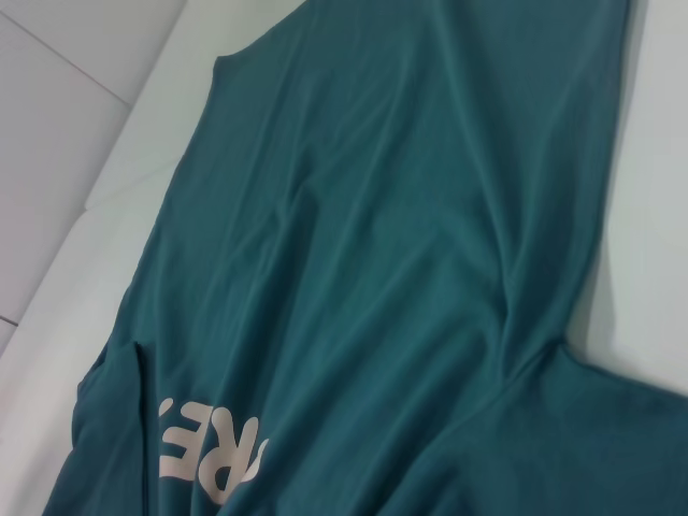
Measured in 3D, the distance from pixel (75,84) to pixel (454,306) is 0.872 metres.
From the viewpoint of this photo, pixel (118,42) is 1.045 metres away.
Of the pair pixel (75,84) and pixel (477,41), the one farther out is pixel (75,84).
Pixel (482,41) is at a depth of 0.408 metres.
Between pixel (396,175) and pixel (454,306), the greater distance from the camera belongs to pixel (396,175).
